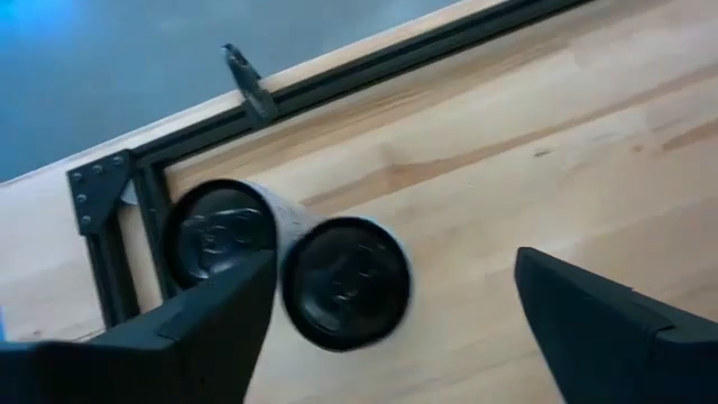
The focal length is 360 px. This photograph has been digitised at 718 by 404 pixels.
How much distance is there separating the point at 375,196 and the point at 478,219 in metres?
0.087

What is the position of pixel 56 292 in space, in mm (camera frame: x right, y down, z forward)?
(-278, 80, 329)

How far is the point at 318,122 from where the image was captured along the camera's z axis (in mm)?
323

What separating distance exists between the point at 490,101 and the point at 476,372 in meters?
0.220

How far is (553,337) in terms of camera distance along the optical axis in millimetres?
88

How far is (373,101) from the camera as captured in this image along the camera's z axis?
0.320m

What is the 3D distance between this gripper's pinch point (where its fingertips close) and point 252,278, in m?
0.043

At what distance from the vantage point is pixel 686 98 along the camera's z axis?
28.8cm

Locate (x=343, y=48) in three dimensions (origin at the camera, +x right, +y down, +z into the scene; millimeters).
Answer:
(-15, -139, 323)

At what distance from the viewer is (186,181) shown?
0.331 m

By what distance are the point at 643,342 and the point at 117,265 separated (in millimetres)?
366

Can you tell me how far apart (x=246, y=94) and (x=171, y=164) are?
0.103 meters

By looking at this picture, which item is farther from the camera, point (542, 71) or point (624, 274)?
point (542, 71)

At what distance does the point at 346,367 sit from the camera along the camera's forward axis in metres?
0.292

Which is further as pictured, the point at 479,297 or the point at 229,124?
the point at 229,124

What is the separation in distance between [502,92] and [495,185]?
0.081 m

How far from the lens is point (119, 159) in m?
0.318

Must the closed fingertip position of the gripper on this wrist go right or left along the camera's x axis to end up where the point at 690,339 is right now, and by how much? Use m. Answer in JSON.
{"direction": "right", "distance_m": 0.042}

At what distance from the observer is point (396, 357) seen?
28.8cm

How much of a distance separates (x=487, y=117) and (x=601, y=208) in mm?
115

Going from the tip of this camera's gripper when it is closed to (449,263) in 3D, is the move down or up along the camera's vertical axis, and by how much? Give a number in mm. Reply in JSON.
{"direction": "down", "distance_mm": 28}

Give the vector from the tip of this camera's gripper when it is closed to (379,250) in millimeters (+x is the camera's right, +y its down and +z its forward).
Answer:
(-2, 0, 40)

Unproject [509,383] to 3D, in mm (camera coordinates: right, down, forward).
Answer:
(114, 136, 276)

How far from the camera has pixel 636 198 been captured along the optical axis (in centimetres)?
28.3
